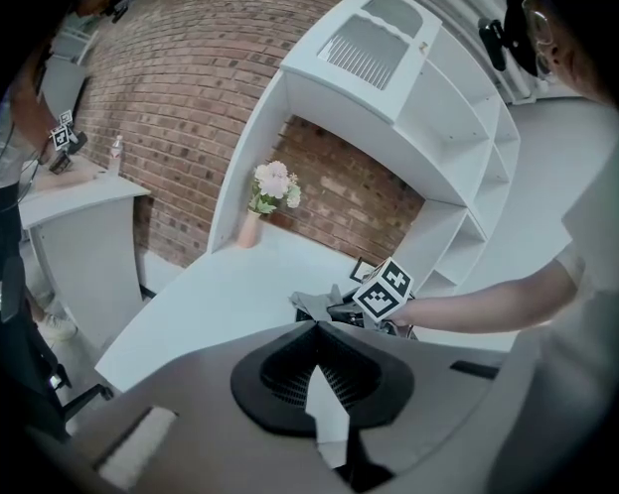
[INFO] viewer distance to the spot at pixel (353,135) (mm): 429
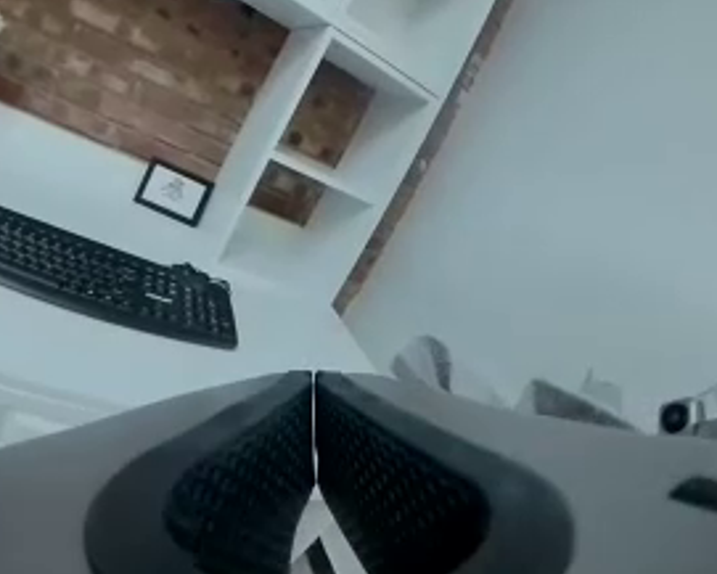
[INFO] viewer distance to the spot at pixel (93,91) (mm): 699
